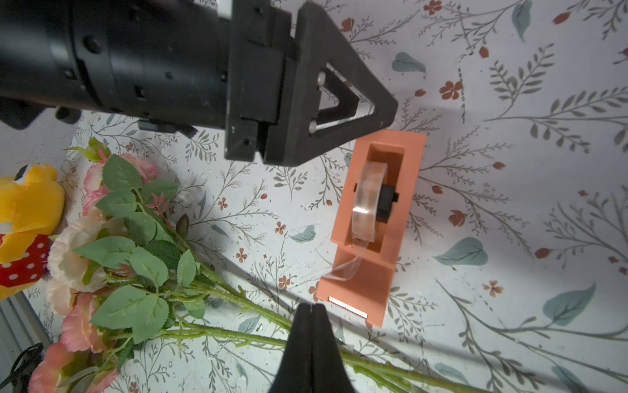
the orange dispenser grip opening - 4 cm
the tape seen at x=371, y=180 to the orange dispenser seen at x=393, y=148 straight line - 3 cm
